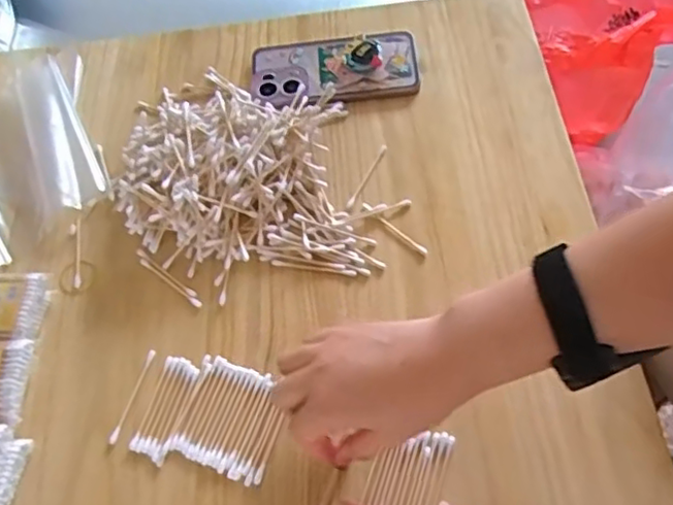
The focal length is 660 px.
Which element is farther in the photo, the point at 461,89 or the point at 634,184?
the point at 634,184

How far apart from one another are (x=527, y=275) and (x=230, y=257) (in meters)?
0.259

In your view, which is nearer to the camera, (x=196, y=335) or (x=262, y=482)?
(x=262, y=482)

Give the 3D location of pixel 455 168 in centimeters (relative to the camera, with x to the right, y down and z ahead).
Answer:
(10.5, -7.4, 57.0)

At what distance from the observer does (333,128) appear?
0.603m

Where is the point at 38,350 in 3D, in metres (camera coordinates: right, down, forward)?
(-0.231, 0.076, 0.528)

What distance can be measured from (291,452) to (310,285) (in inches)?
5.06

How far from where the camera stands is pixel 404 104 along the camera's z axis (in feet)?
1.999

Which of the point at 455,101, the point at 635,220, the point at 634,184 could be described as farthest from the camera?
the point at 634,184

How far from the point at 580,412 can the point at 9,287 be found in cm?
43.9

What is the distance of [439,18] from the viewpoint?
2.151 ft

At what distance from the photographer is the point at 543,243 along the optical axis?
0.524 m

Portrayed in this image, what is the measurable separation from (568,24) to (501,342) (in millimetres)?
995

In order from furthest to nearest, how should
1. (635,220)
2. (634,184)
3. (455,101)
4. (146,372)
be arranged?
(634,184)
(455,101)
(146,372)
(635,220)

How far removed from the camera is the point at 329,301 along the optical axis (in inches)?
20.54

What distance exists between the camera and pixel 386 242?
21.31 inches

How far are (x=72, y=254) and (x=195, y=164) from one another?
0.434 ft

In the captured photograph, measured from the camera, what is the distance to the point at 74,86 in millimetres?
671

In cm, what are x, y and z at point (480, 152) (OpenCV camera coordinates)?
(12.9, -9.0, 57.7)

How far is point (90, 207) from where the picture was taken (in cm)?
58.7

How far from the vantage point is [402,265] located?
0.532 m

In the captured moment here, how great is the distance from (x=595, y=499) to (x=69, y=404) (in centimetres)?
38.2

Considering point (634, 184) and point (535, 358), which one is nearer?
point (535, 358)
